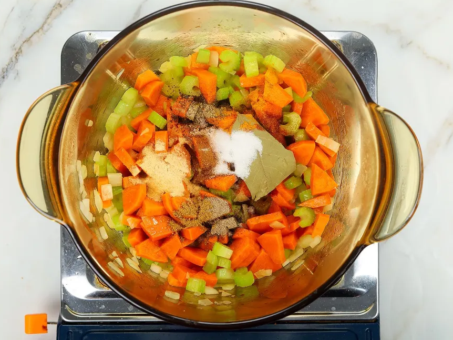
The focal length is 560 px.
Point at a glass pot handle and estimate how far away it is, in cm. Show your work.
Position in the image: (42, 150)
Edges: (37, 210), (48, 91)
Apparent span = √((48 − 37)² + (210 − 91)²) = 120 px
True span ≈ 9.0 cm
Depth = focal length × true span ÷ apparent span = 560 × 9.0 ÷ 120 = 42.0 cm
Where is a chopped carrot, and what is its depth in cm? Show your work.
Position in the image: (266, 222)
Edges: (247, 226), (286, 217)
Apparent span = √((286 − 247)² + (226 − 217)²) = 40 px
True span ≈ 3.3 cm
Depth = focal length × true span ÷ apparent span = 560 × 3.3 ÷ 40 = 46.2 cm
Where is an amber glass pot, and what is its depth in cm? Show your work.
Position in the image: (241, 28)
Edges: (20, 133), (420, 176)
Apparent span = √((420 − 20)² + (176 − 133)²) = 402 px
True span ≈ 31.9 cm
Depth = focal length × true span ÷ apparent span = 560 × 31.9 ÷ 402 = 44.4 cm
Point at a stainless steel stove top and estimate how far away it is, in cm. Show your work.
Position in the image: (119, 310)
Edges: (62, 228), (376, 245)
Apparent span = √((376 − 62)² + (245 − 228)²) = 314 px
True span ≈ 28.6 cm
Depth = focal length × true span ÷ apparent span = 560 × 28.6 ÷ 314 = 51.0 cm
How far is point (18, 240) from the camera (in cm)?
56.8
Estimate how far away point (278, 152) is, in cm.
45.2
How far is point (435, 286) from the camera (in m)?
0.57
